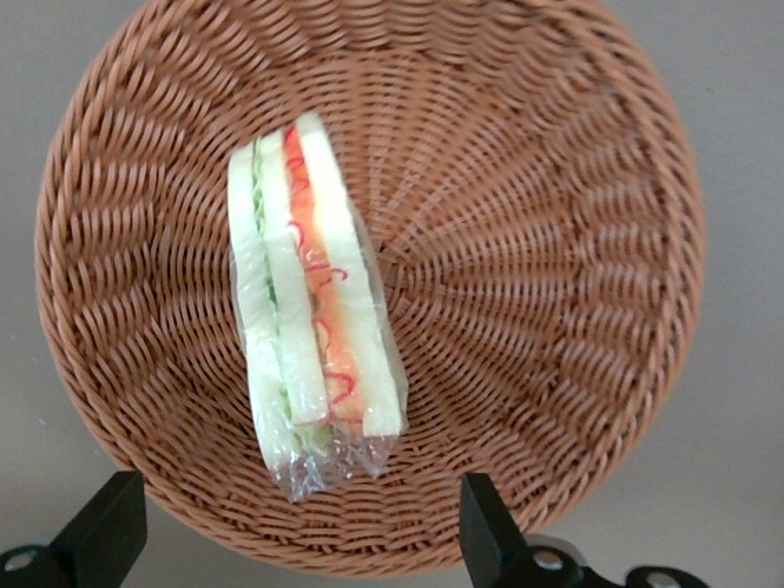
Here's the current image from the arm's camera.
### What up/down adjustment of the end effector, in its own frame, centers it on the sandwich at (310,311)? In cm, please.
Up: 4.6 cm

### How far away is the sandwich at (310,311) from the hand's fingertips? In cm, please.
About 5.8 cm

